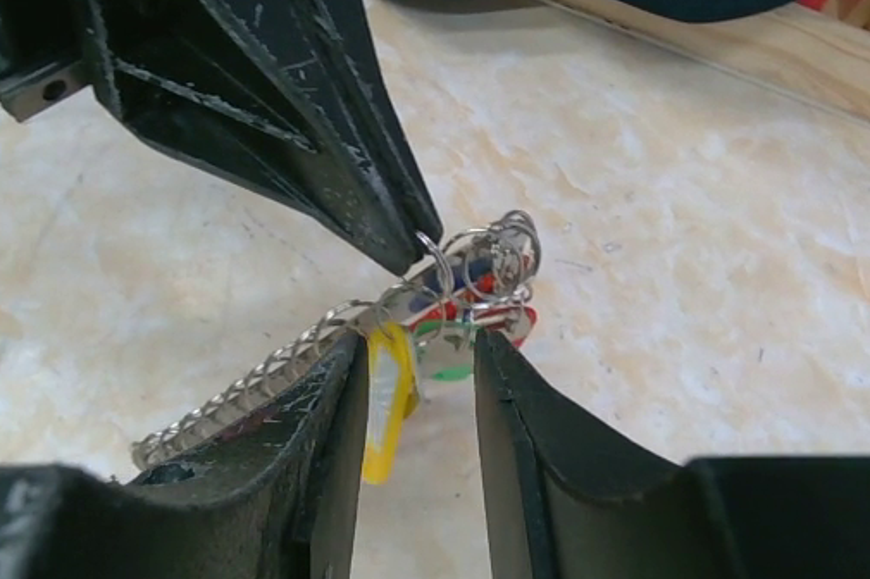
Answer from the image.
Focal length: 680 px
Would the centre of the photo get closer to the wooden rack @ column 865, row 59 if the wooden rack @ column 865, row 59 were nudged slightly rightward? no
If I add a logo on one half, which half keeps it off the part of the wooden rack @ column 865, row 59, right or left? left
